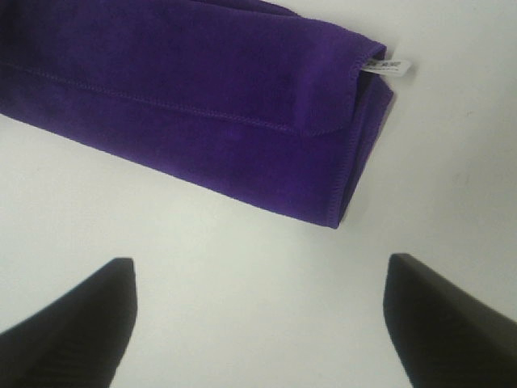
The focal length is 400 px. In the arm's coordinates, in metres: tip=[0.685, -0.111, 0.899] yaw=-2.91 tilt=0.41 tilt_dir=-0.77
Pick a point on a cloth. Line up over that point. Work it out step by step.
Cloth: pixel (243, 99)
Spot straight below the gripper: (305, 222)
Error right in the image ~ -0.041 m
Error up in the image ~ 0.080 m
Image right, in the arm's axes = (cos(yaw), sin(yaw)) = (cos(-2.91), sin(-2.91)) = (-0.973, -0.230)
Image up, in the arm's axes = (-sin(yaw), cos(yaw)) = (0.230, -0.973)
Move = error right * image right + error up * image up = -0.041 * (-0.973, -0.230) + 0.080 * (0.230, -0.973) = (0.058, -0.068) m
New position = tip + move = (0.685, -0.111) + (0.058, -0.068) = (0.743, -0.179) m
Length of the move = sqrt(0.058**2 + (-0.068)**2) = 0.089 m
Lined up before the move (within 0.02 m)? 0.089 >= 0.02, so no
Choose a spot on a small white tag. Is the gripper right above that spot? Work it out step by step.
Small white tag: pixel (396, 68)
Spot straight below the gripper: (305, 222)
Error right in the image ~ 0.055 m
Error up in the image ~ 0.100 m
Image right, in the arm's axes = (cos(yaw), sin(yaw)) = (cos(-2.91), sin(-2.91)) = (-0.973, -0.230)
Image up, in the arm's axes = (-sin(yaw), cos(yaw)) = (0.230, -0.973)
Move = error right * image right + error up * image up = 0.055 * (-0.973, -0.230) + 0.100 * (0.230, -0.973) = (-0.031, -0.110) m
New position = tip + move = (0.685, -0.111) + (-0.031, -0.110) = (0.654, -0.221) m
Length of the move = sqrt((-0.031)**2 + (-0.110)**2) = 0.114 m
Lined up (within 0.02 m)? 0.114 >= 0.02, so no
